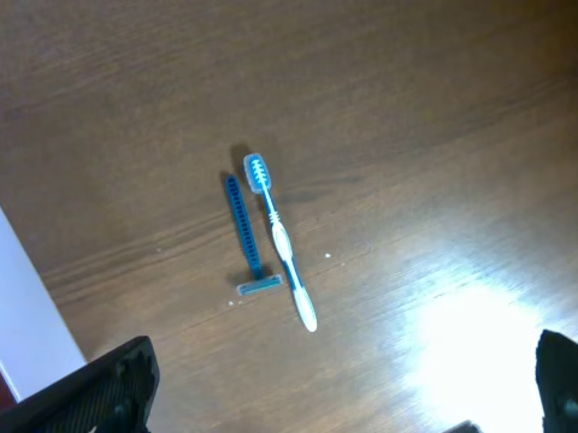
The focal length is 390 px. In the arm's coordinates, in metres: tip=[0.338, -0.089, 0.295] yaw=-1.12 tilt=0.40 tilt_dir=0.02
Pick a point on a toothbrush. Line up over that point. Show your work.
Toothbrush: pixel (259, 181)
Where the gripper would land: (282, 230)
Offset right in the image ≈ -0.023 m
Offset up in the image ≈ 0.048 m
Image right, in the arm's axes = (cos(yaw), sin(yaw)) = (cos(-1.12), sin(-1.12)) = (0.436, -0.900)
Image up, in the arm's axes = (-sin(yaw), cos(yaw)) = (0.900, 0.436)
Move = offset right · image right + offset up · image up = -0.023 · (0.436, -0.900) + 0.048 · (0.900, 0.436) = (0.033, 0.042) m
Target = tip + move = (0.338, -0.089) + (0.033, 0.042) = (0.371, -0.047) m
Length of the move = √(0.033² + 0.042²) = 0.053 m
Lined up already (within 0.02 m)? 0.053 ≥ 0.02, so no
